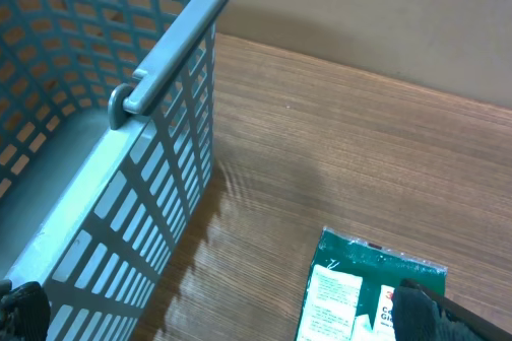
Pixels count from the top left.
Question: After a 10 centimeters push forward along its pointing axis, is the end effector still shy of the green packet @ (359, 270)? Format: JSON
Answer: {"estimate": true}

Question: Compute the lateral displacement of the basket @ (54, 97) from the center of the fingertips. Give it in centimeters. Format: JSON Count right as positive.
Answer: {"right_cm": -22.4}

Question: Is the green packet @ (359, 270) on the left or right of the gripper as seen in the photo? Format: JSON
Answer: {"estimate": "right"}

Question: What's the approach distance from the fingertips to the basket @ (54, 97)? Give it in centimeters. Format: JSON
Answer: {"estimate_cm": 37.2}

